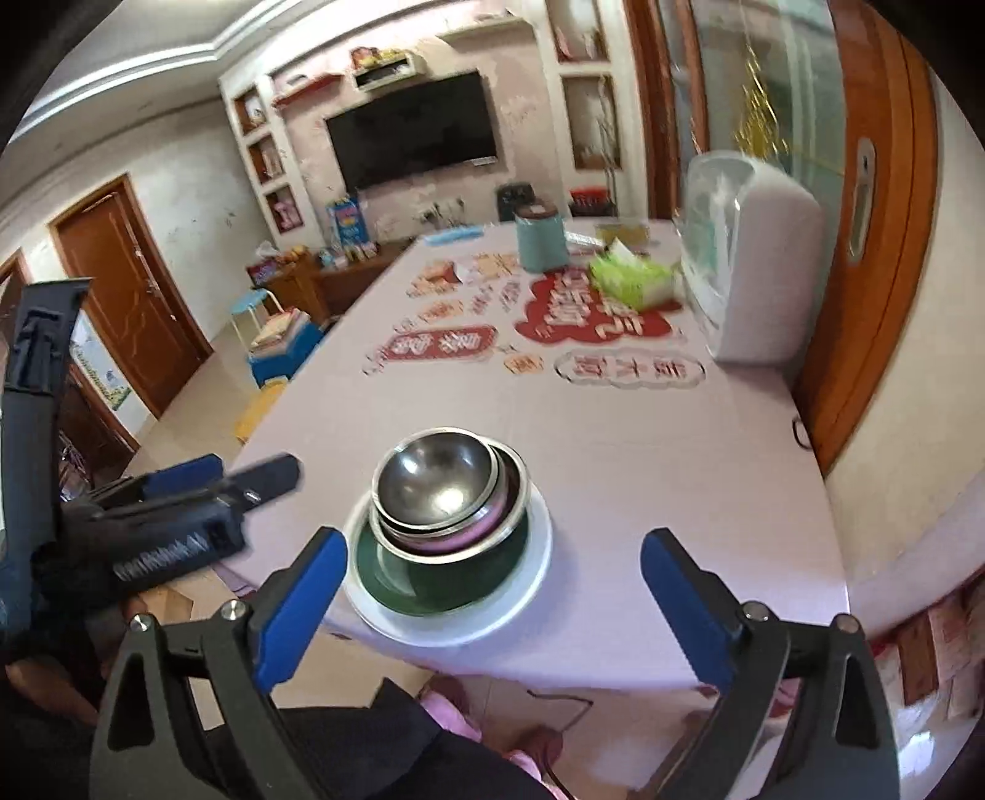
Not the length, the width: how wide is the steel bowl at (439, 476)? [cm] It's about 11.5 cm across.
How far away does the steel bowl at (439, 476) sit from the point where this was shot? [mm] That's 331 mm.
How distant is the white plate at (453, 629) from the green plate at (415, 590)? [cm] My estimate is 4.9 cm.
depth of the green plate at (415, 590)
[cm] 31.0 cm or so.
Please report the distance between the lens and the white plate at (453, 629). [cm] The camera is 29.8 cm from the white plate at (453, 629).
